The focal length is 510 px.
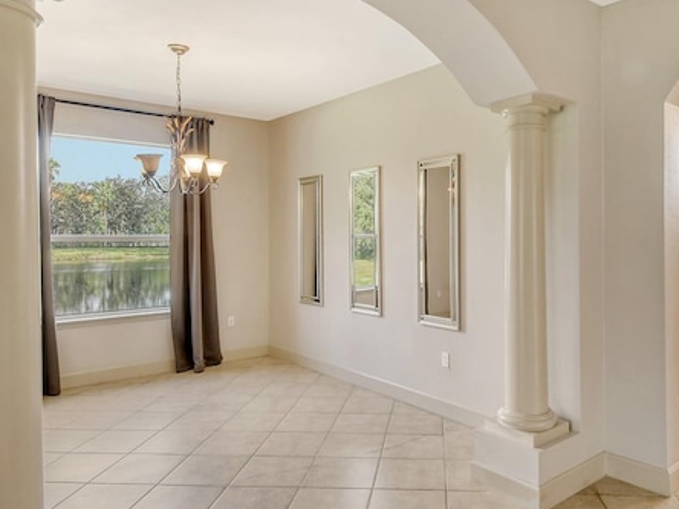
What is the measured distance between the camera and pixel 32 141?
4.93 feet

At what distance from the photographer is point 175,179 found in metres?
5.31

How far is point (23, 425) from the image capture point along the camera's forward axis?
1461mm

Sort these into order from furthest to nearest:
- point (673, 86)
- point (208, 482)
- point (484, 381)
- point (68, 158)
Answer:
point (68, 158)
point (484, 381)
point (208, 482)
point (673, 86)

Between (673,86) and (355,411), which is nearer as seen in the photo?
(673,86)

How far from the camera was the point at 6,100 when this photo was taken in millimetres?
1427

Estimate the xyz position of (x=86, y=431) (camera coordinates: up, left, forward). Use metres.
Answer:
(-1.28, 1.80, 3.90)

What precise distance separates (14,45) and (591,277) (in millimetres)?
2686

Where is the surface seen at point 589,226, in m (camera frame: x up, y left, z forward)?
(0.15, -1.40, 2.72)

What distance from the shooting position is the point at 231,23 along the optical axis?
3369 mm

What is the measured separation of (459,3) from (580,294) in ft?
5.29

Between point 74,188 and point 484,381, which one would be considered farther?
point 74,188

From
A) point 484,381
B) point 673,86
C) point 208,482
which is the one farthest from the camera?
point 484,381

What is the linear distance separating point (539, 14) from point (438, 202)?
5.59 ft

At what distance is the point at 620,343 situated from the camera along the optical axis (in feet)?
8.94

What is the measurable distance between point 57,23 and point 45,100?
1.56m

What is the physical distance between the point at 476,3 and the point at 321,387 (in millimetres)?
3542

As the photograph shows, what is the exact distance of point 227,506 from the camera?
2.71 meters

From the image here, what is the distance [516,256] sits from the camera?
2.73 metres

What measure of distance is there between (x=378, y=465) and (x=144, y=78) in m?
3.73

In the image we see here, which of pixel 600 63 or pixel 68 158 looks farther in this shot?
pixel 68 158

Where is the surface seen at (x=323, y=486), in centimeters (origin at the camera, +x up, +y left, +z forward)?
(-129, 8, 286)

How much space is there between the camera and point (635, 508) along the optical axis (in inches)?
96.2
